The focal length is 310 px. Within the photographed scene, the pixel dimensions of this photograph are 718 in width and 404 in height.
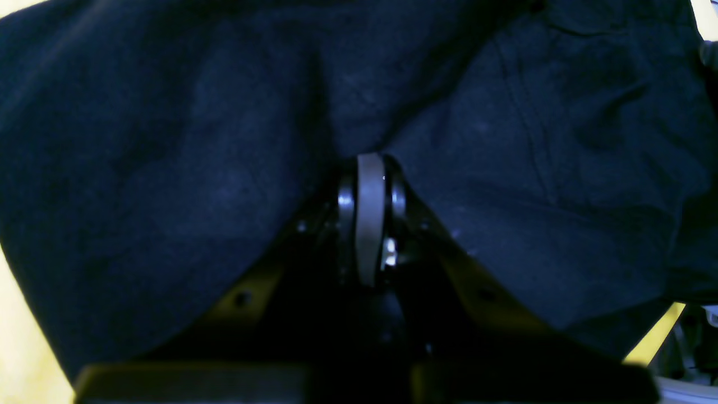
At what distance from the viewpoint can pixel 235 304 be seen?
63mm
